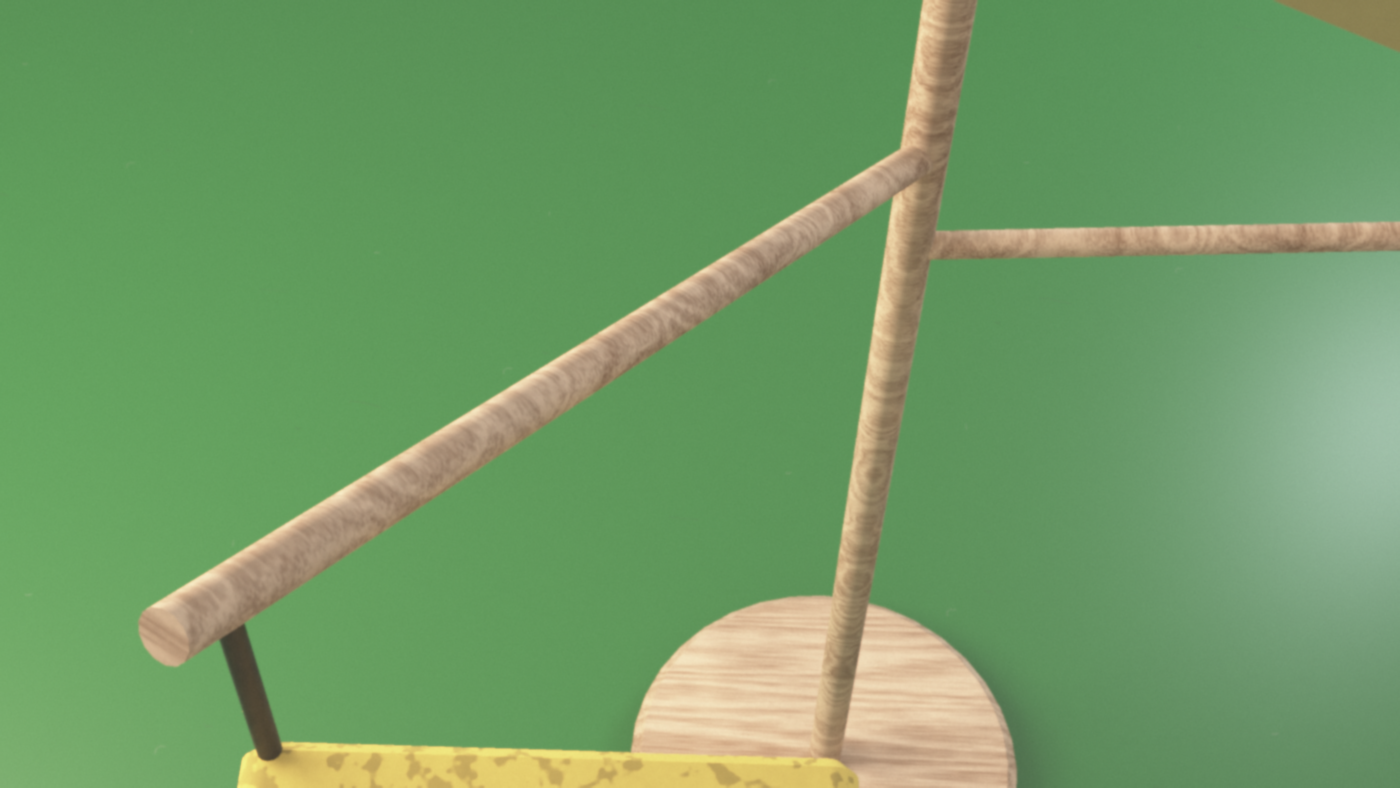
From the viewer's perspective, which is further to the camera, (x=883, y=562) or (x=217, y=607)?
(x=883, y=562)

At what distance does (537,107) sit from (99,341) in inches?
7.33

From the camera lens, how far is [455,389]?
66.0cm

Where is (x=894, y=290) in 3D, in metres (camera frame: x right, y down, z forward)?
(0.039, -0.021, 0.395)

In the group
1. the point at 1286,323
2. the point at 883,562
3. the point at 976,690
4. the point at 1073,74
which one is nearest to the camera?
the point at 976,690

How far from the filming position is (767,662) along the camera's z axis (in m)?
0.583

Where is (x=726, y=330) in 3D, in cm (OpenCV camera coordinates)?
(0.9, -2.2, 67.9)

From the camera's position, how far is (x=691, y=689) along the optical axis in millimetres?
577

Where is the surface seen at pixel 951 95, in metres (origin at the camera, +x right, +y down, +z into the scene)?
(0.045, -0.054, 0.352)

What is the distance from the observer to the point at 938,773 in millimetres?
563

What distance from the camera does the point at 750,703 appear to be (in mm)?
575

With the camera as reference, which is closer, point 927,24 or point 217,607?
point 217,607

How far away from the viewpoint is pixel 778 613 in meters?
0.594

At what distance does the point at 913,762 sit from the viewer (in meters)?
0.564

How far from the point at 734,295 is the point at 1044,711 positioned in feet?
1.080

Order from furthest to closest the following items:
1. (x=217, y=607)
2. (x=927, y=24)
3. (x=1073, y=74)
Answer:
(x=1073, y=74) > (x=927, y=24) > (x=217, y=607)

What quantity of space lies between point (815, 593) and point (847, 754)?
65mm

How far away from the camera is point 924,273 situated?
0.392 m

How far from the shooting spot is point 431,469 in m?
0.232

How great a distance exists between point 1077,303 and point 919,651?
166mm

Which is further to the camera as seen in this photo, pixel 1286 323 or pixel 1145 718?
pixel 1286 323

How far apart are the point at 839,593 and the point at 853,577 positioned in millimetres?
11

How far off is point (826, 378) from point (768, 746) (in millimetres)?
150
